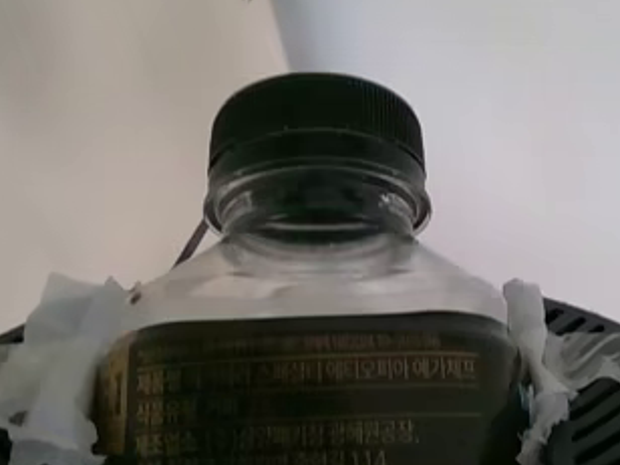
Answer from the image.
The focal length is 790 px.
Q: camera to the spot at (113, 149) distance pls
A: 53.3 cm
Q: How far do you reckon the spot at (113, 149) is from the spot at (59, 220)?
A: 5.9 cm
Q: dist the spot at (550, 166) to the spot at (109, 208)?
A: 36.4 cm
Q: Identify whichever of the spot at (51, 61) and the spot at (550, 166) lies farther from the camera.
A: the spot at (550, 166)
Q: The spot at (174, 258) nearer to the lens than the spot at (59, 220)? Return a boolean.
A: false
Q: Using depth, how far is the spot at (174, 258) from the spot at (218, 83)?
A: 16.6 cm
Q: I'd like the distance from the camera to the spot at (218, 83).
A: 62.7 cm
